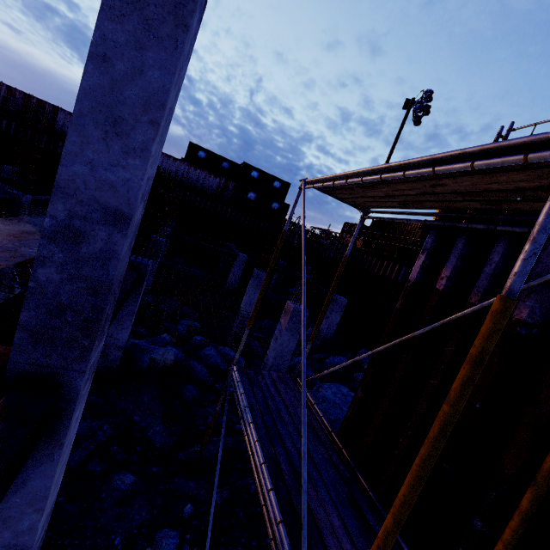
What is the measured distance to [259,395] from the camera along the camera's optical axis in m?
5.03

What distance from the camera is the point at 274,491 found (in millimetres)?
3271

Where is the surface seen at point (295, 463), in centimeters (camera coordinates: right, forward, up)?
(28, 378, -259)

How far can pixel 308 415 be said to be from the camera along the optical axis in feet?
16.4

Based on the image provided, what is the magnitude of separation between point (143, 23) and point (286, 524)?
4.84m

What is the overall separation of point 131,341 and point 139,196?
779 cm

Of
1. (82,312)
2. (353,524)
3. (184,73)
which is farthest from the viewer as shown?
(353,524)

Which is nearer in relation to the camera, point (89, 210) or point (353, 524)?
point (89, 210)

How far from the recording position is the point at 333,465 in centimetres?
404

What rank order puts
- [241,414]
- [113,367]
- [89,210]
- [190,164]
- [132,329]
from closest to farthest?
[89,210], [241,414], [113,367], [132,329], [190,164]

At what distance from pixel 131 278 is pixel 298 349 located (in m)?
12.4

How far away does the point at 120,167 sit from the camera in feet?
7.64

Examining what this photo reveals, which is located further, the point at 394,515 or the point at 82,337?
the point at 82,337

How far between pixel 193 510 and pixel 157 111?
602 centimetres

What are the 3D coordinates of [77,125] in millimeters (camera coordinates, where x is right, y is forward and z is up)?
(-1560, 2176, 1186)

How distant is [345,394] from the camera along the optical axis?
9.24 meters

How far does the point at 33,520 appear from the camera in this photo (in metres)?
2.85

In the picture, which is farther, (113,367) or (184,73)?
(113,367)

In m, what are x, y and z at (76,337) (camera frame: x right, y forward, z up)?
(-1.84, 2.54, -0.58)

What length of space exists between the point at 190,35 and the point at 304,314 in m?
3.06

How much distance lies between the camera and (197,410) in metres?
8.50

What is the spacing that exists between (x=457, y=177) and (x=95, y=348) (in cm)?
400

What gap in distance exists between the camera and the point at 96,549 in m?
4.17
